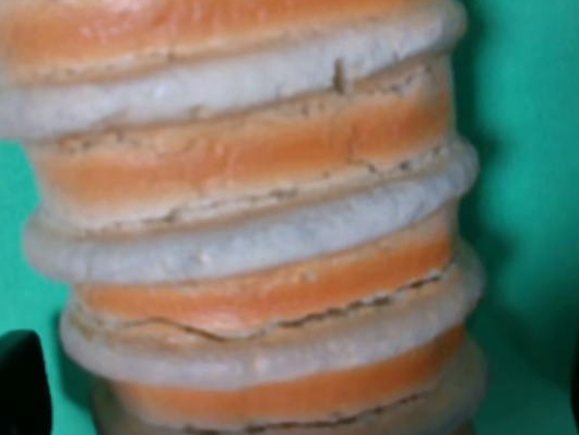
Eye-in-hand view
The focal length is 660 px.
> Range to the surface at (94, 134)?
7.4 centimeters
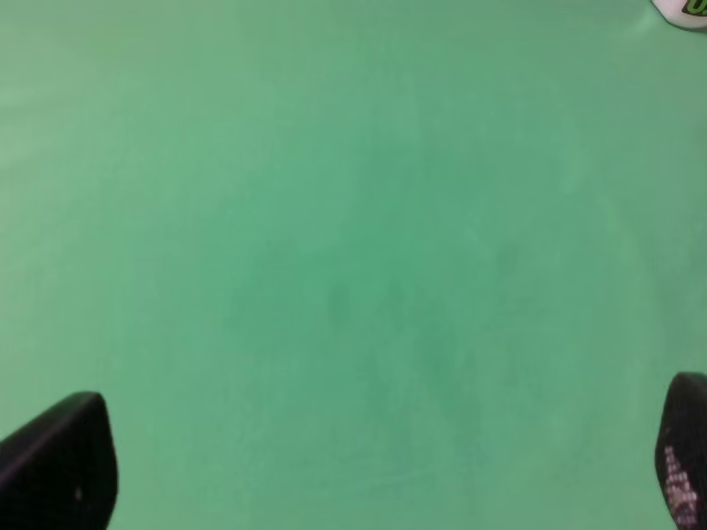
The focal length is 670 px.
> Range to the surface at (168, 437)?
33.2 centimeters
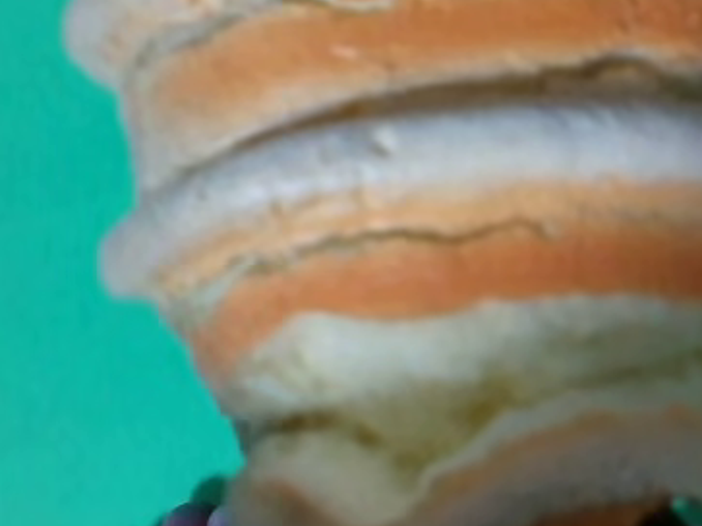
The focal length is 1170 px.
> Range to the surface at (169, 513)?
35.0 centimeters
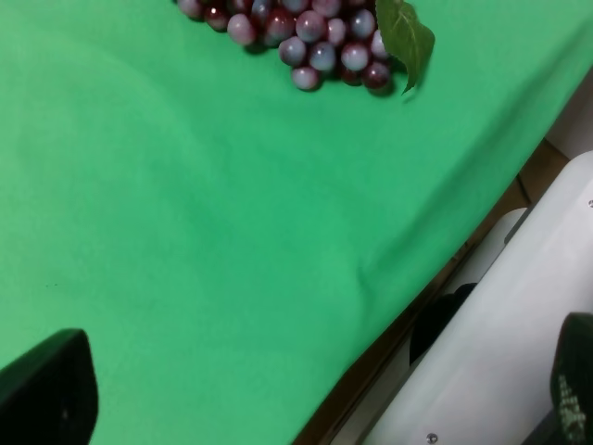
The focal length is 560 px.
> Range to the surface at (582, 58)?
42.4 centimeters
